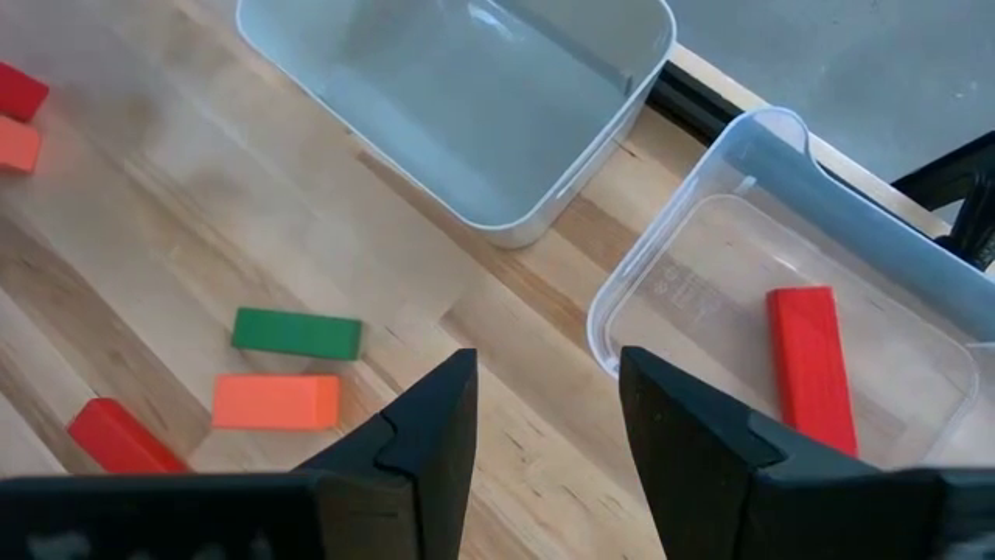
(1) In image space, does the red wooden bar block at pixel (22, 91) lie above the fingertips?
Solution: Yes.
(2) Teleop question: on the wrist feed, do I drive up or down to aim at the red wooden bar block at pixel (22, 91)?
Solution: Up.
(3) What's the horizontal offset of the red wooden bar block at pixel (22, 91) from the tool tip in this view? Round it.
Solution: Left by 0.35 metres.
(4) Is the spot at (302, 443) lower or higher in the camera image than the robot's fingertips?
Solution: Lower.
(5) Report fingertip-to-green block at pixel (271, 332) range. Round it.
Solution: 0.24 metres.
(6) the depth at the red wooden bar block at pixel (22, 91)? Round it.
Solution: 0.35 metres.
